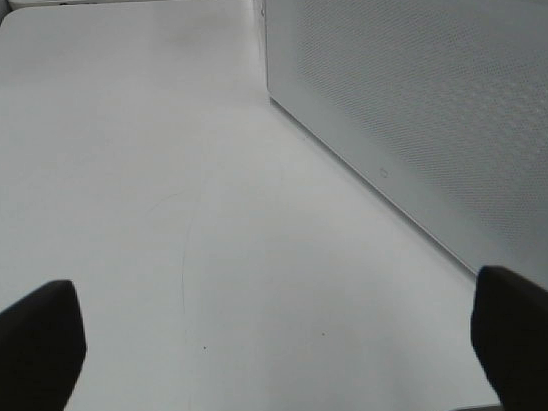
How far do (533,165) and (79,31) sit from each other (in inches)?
23.00

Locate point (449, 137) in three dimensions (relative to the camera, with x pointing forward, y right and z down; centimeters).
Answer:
(34.6, 12.3, -4.8)

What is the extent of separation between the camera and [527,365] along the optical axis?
10.0cm

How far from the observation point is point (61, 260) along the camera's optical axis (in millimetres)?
432

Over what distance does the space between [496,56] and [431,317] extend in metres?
0.20

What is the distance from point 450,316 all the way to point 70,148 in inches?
15.79

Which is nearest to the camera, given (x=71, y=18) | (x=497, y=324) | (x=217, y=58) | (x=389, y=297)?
(x=497, y=324)

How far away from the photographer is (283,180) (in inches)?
18.94

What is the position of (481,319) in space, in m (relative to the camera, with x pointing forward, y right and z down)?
(0.118, 0.049, 0.027)

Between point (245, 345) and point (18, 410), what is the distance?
292mm

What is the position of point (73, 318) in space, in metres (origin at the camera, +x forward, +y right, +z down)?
(0.118, -0.047, 0.027)

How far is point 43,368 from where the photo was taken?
0.10m

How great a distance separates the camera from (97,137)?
1.734 feet

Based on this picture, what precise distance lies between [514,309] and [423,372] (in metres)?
0.28

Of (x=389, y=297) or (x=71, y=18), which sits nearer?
(x=389, y=297)

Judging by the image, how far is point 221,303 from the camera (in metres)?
0.40

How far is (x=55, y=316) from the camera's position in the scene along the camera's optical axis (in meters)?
0.11

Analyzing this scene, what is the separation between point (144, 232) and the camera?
44.8cm

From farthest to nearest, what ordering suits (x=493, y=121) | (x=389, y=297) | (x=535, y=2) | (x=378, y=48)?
(x=389, y=297) > (x=378, y=48) > (x=493, y=121) > (x=535, y=2)

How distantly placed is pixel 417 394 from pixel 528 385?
27.4cm

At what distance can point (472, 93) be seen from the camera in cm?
31.1

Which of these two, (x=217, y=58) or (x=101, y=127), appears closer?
(x=101, y=127)

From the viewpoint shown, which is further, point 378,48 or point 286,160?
point 286,160
